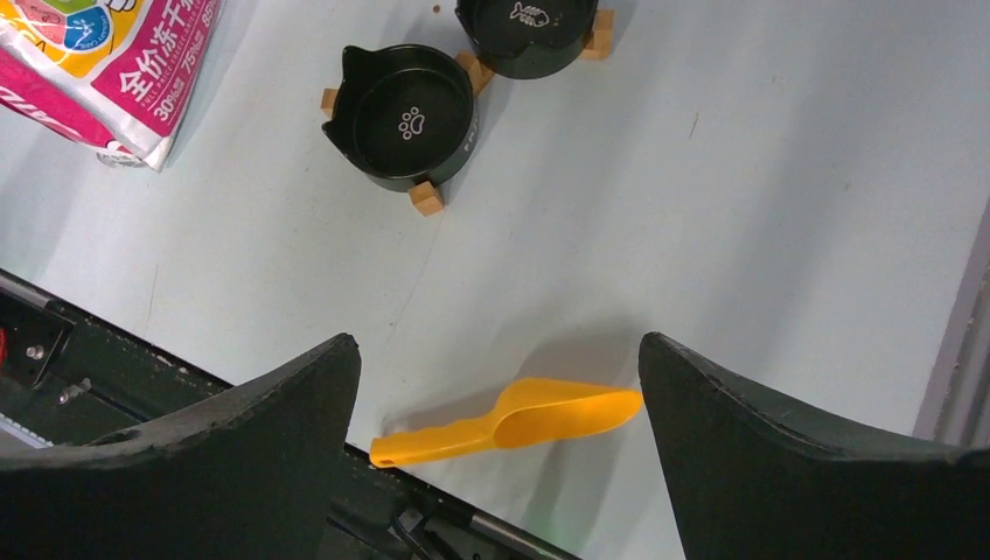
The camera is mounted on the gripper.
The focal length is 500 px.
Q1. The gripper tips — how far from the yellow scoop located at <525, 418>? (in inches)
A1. Approx. 10.4 in

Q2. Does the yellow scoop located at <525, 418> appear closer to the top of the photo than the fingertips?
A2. No

